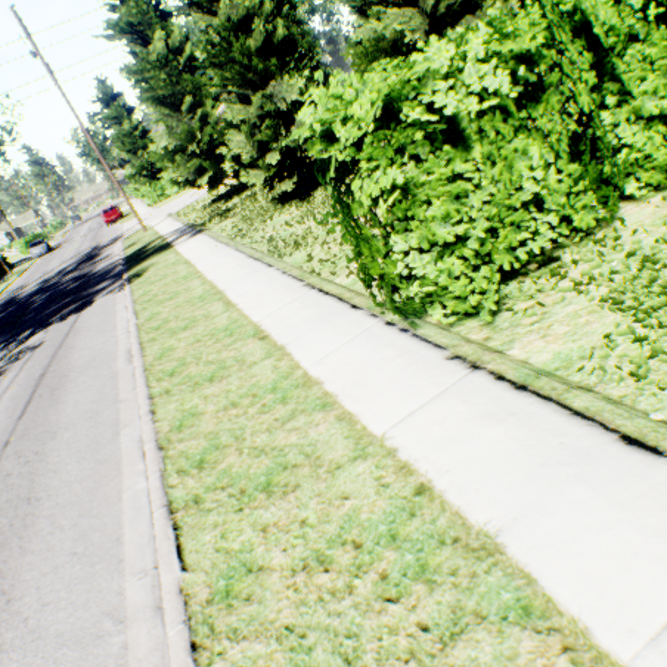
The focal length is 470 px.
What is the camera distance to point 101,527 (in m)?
4.95

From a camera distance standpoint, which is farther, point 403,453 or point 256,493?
point 256,493

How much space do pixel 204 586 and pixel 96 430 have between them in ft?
13.8

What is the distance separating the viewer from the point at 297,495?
4.04 metres

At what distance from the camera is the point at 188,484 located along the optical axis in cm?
476

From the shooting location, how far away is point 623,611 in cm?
249

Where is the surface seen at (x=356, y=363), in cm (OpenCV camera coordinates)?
(25, 33, 540)

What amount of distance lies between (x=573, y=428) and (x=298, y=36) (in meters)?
33.2

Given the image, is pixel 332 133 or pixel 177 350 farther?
pixel 177 350

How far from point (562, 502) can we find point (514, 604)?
718 millimetres

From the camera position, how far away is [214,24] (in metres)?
12.9

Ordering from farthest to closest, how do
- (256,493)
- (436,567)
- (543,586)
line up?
(256,493) > (436,567) > (543,586)

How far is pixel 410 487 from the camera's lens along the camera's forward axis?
3.64 meters

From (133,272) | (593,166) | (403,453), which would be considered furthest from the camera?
(133,272)

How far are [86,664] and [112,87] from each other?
4972cm

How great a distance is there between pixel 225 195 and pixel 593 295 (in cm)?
2401

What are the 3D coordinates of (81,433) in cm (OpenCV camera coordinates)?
(-380, 148, 708)

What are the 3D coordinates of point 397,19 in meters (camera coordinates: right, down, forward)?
(1.43, -7.10, 10.29)

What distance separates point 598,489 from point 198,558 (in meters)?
2.97

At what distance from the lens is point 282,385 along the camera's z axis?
564cm

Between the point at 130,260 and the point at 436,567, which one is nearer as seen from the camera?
the point at 436,567

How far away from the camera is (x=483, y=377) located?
4358 millimetres

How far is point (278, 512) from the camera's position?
3.96 m
